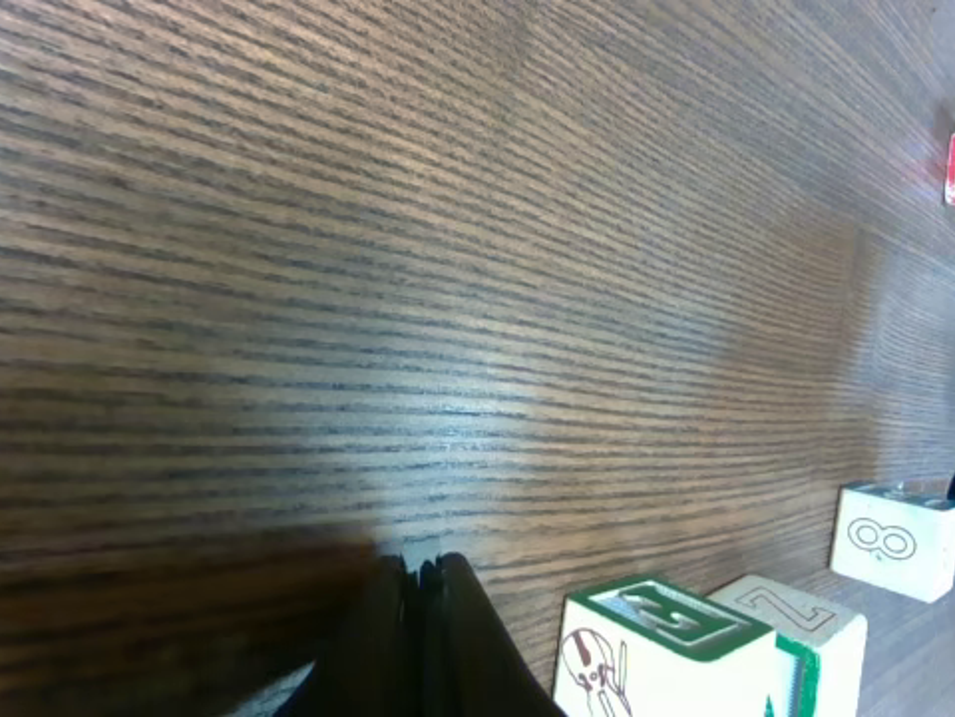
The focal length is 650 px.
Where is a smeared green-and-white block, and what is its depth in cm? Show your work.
Location: (665, 654)
Endpoints: (562, 646), (774, 646)
Span in pixels = 774 - 562 = 212 px
True span ≈ 3.9 cm
Distance = focal length · true span / span in pixels = 650 · 3.9 / 212 = 12.0 cm
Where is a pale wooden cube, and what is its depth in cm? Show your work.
Location: (898, 528)
Endpoints: (889, 588), (904, 493)
Span in pixels = √((904 - 889)² + (588 - 493)²) = 96 px
True span ≈ 3.3 cm
Distance = focal length · true span / span in pixels = 650 · 3.3 / 96 = 22.3 cm
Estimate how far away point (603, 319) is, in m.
0.126
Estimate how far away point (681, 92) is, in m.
0.135
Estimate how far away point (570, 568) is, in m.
0.128
